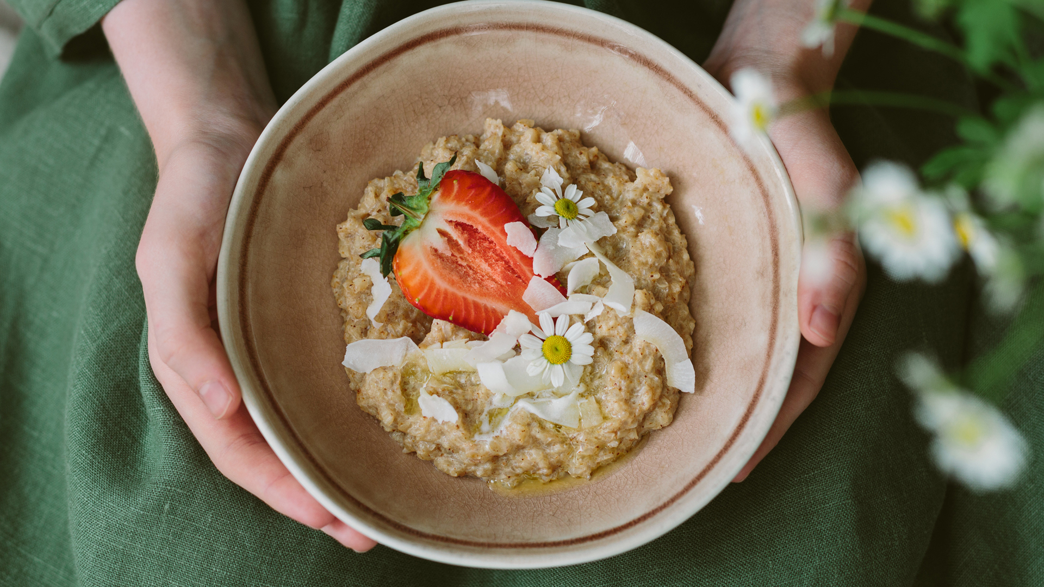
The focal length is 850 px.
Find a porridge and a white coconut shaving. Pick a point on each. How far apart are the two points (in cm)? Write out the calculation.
Porridge: pixel (517, 305), depth ≈ 25.9 cm
White coconut shaving: pixel (667, 350), depth ≈ 25.2 cm
Difference across the image ≈ 4.7 cm
Depth difference = 25.9 - 25.2 = 0.7 cm
Distance = sqrt(difference across the image^2 + depth difference^2) = sqrt(4.7^2 + 0.7^2) = 4.8 cm
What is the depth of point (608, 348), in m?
0.25
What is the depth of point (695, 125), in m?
0.27
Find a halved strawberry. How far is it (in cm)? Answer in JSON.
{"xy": [457, 250], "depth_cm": 25.1}
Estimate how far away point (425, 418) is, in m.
0.25
